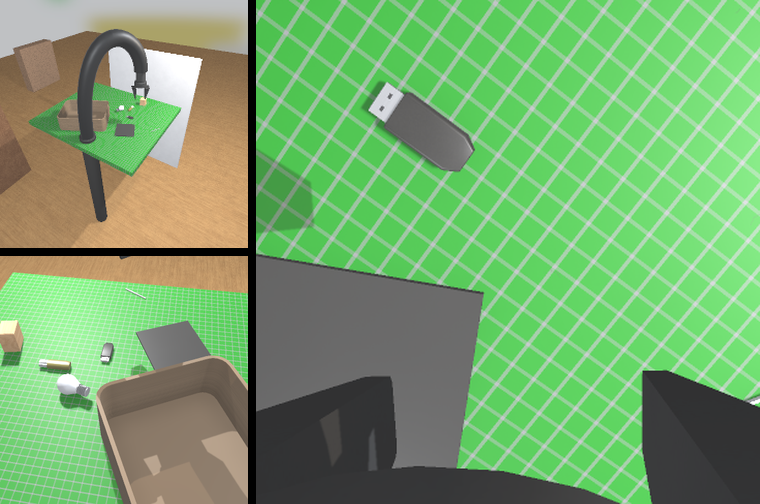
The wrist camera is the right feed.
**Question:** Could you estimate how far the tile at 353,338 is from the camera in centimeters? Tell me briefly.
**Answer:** Roughly 29.6 centimeters.

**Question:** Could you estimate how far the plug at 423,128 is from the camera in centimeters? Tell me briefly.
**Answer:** Roughly 26.9 centimeters.

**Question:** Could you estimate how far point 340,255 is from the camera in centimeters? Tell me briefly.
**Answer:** Roughly 29.2 centimeters.

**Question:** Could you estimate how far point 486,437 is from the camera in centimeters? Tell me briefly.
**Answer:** Roughly 30.6 centimeters.

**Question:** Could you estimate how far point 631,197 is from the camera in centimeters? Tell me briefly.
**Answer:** Roughly 27.5 centimeters.

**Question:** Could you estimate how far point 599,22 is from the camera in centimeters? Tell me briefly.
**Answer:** Roughly 26.1 centimeters.

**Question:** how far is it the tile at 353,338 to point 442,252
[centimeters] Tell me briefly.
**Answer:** ~5.7 centimeters

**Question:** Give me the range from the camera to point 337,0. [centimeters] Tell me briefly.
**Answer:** 26.9 centimeters, roughly.

